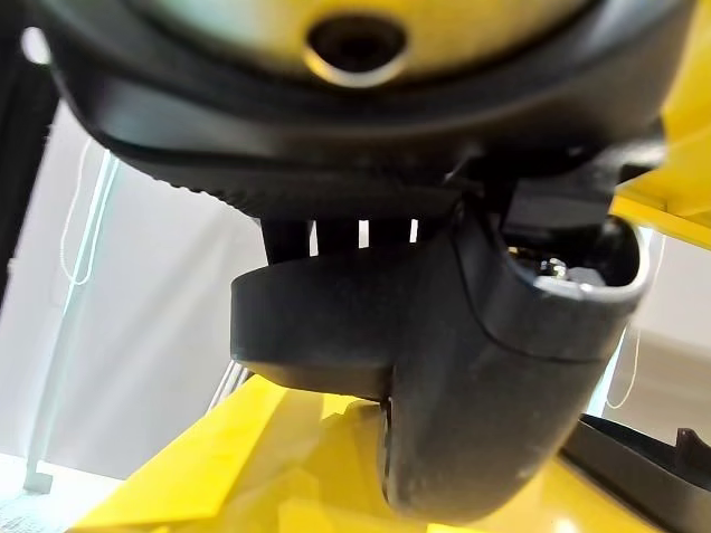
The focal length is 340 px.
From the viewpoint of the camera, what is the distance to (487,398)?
6.3cm

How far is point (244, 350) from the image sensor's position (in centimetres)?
9.8

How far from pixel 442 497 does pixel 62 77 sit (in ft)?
0.35

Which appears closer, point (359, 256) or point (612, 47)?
point (612, 47)

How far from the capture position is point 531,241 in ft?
0.20

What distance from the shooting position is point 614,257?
0.193 ft

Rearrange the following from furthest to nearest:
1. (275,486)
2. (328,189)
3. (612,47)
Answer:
(275,486) > (328,189) > (612,47)

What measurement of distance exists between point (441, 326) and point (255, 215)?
0.168 ft

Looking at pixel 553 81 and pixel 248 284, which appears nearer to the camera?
pixel 553 81

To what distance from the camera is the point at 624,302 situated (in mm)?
54

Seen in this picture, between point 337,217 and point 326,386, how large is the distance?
46mm

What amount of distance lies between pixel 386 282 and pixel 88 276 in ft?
3.16

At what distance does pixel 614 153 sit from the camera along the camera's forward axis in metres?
0.06

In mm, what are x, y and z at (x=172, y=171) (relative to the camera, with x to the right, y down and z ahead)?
(-33, -17, 63)

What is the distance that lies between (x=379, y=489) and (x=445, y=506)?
0.03 meters

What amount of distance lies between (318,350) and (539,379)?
0.05m

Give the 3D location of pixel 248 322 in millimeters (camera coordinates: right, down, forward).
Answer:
(-30, 16, 98)

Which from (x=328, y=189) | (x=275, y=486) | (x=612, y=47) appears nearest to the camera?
(x=612, y=47)

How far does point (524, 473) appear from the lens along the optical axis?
6.9cm

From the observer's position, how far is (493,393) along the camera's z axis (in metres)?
0.06

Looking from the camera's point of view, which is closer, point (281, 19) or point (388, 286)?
point (281, 19)

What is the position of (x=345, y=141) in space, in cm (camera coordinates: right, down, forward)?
(-0.1, -2.0, 5.5)

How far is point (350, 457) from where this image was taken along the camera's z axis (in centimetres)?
11.1
